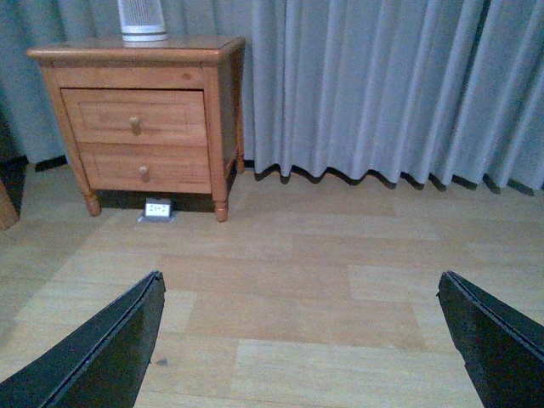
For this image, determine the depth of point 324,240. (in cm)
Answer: 100.7 centimetres
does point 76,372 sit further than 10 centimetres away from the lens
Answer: no
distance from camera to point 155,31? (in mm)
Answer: 933 millimetres
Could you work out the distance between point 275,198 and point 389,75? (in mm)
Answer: 556 millimetres
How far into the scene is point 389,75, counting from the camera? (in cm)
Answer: 109.8 centimetres
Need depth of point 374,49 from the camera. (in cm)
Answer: 103.1 centimetres
